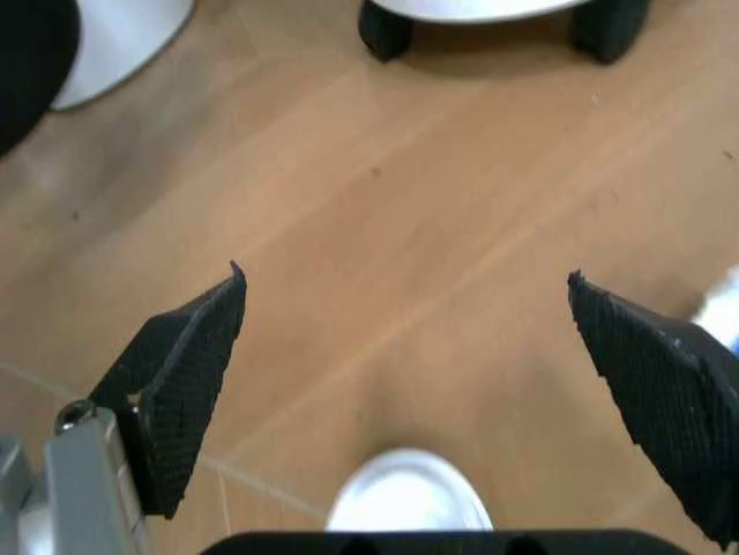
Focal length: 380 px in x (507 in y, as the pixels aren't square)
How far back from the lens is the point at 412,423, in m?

0.252 m

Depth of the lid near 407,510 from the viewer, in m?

0.219 m

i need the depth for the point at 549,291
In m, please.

0.266 m

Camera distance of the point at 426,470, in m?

0.224 m

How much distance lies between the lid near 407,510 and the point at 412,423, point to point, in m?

0.044 m

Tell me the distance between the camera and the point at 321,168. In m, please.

0.408 m

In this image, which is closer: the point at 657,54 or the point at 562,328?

The point at 562,328

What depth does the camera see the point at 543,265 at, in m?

0.277 m

